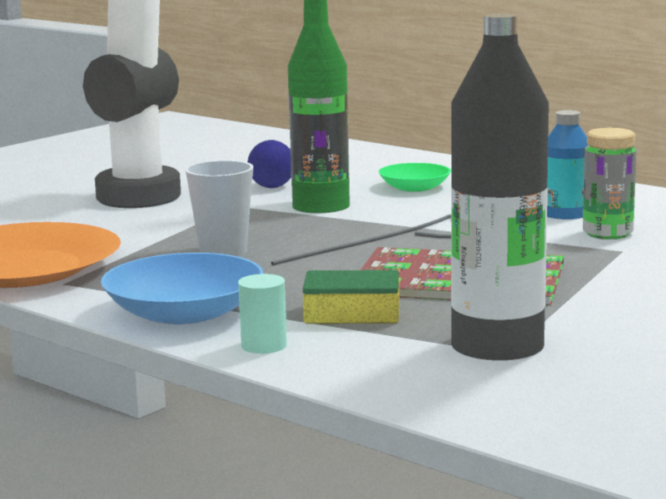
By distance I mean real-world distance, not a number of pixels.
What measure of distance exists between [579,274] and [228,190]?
0.40 metres

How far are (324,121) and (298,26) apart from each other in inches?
125.89

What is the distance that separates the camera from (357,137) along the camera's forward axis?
4855 mm

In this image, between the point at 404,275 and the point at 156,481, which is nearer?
the point at 404,275

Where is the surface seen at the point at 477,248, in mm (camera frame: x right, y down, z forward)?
(131, -1, 1277)

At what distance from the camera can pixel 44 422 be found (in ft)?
11.09

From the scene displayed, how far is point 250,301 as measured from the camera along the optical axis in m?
1.32

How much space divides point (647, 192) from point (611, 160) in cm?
26.2

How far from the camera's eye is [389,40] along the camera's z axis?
466.2 centimetres

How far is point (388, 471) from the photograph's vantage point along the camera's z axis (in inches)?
120.87

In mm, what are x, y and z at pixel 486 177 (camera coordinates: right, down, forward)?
(136, -64, 1254)

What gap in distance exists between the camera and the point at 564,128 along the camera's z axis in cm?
174.4

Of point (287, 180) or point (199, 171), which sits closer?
point (199, 171)

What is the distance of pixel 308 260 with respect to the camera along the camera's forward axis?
1.62m

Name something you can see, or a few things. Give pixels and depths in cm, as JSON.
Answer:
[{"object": "ball", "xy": [270, 163], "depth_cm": 191.4}]

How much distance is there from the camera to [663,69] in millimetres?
4013

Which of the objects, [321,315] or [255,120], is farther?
[255,120]

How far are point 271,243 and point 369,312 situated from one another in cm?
31.7
